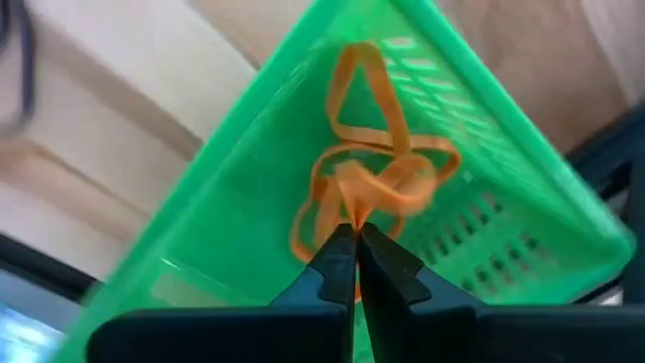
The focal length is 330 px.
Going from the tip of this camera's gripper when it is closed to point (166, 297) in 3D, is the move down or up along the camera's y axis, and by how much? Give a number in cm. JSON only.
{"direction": "down", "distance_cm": 3.4}

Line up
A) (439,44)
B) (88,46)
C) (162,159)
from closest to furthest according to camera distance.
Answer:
(439,44) → (88,46) → (162,159)

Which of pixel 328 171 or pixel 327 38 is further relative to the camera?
pixel 328 171

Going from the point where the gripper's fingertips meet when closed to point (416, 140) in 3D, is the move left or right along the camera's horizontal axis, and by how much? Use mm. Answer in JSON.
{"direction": "right", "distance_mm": 23}

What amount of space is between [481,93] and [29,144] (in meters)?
0.155

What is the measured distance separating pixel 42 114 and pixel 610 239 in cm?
18.9

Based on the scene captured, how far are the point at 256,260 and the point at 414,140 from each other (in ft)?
0.293

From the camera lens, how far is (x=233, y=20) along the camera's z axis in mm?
107

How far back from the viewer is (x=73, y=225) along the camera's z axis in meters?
0.141

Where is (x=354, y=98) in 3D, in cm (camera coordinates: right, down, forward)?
(0.9, -3.0, 11.7)

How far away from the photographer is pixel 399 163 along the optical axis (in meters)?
0.121

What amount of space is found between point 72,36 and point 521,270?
0.170m

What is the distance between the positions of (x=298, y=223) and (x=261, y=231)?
0.017m

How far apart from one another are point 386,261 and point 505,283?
0.215ft

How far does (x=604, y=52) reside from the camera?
0.120 meters

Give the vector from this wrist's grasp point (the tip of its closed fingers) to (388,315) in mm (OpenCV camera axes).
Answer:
(2, 10, -41)

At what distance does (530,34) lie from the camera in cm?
11.5

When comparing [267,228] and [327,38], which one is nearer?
[327,38]

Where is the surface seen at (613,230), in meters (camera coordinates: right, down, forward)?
(0.078, 0.013, 0.088)

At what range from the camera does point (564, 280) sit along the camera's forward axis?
0.102m

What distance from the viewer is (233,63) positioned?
113 millimetres

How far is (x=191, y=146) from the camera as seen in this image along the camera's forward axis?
127 millimetres

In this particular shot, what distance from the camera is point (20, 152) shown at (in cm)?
12.3

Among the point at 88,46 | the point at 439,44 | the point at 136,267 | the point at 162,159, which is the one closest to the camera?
the point at 439,44

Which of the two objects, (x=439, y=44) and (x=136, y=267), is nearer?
(x=439, y=44)

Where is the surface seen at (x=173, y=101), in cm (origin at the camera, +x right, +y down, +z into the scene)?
(-5.6, -2.9, 11.8)

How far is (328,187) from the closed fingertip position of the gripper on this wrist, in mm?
29
